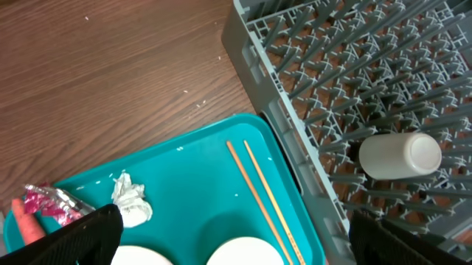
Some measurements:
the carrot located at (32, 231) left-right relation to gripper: left
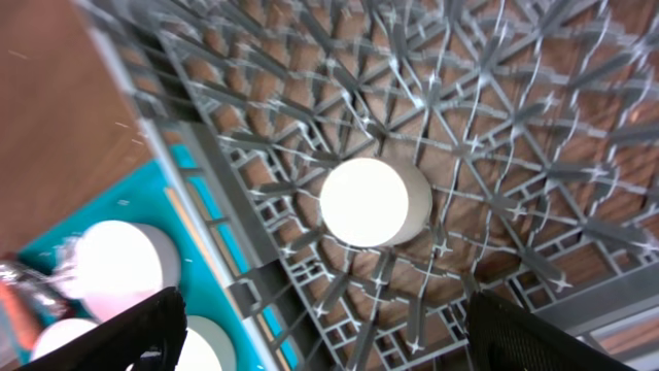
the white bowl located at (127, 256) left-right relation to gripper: left
